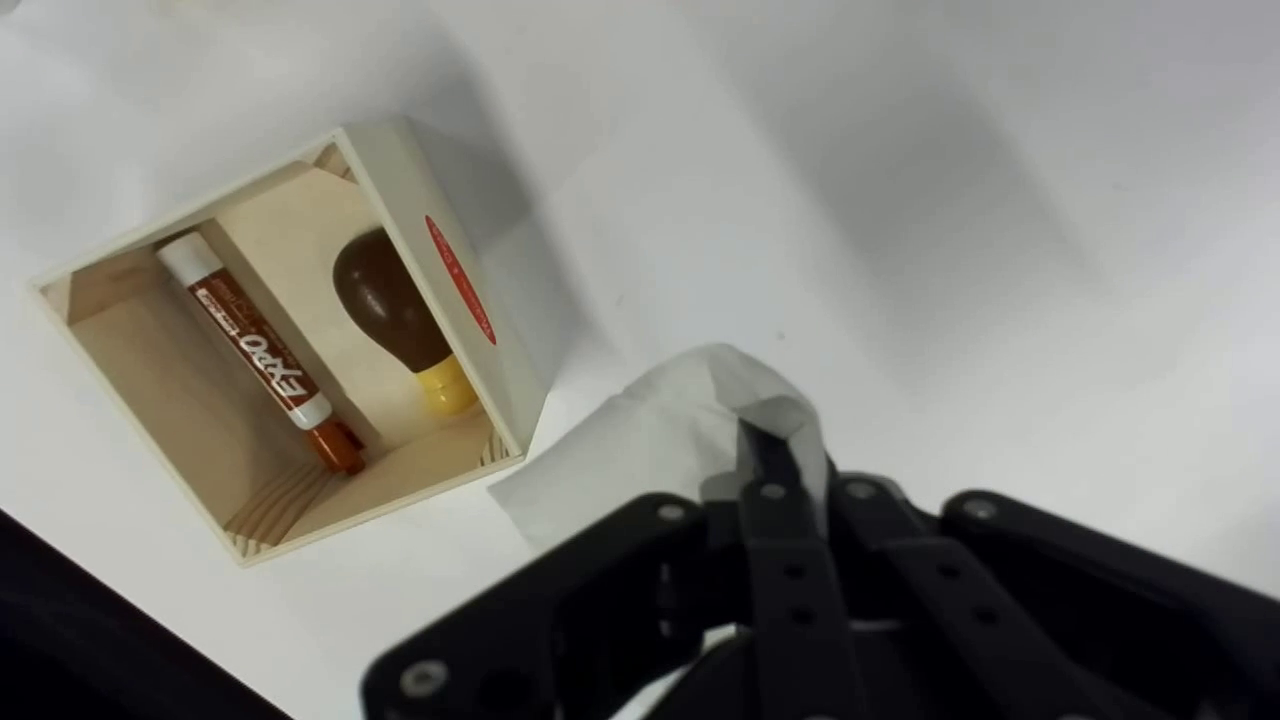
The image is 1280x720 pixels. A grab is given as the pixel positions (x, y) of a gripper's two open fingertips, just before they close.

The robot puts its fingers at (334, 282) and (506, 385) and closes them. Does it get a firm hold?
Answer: No

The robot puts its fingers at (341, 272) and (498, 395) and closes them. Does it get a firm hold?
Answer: No

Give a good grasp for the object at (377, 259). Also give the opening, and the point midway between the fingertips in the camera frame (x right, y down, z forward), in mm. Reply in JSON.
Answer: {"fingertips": [[302, 312], [521, 333]], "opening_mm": 85, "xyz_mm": [-90, -16, 286]}

